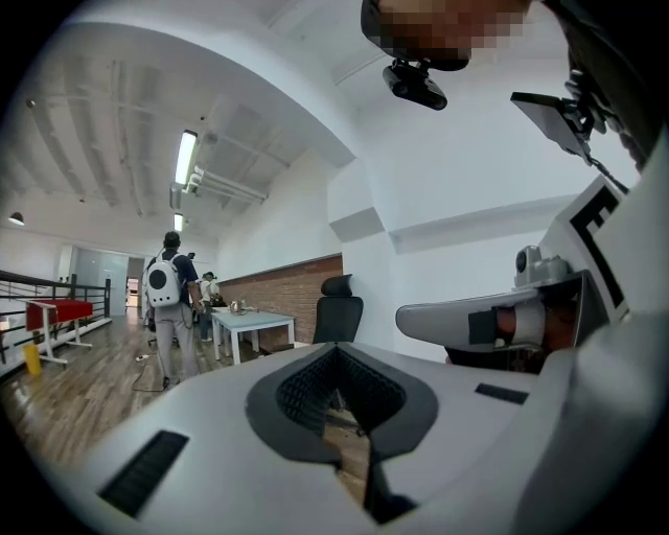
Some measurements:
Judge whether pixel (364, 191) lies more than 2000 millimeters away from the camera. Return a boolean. false
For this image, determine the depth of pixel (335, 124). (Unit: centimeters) Pixel (335, 124) sits about 99.9 centimeters away.
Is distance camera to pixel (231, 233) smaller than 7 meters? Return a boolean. true
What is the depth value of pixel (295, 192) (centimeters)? 212.9 centimeters, roughly.
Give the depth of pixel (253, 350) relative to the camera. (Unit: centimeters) Pixel (253, 350) sits about 261.4 centimeters away.
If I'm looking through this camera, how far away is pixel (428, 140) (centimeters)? 95.5 centimeters from the camera.
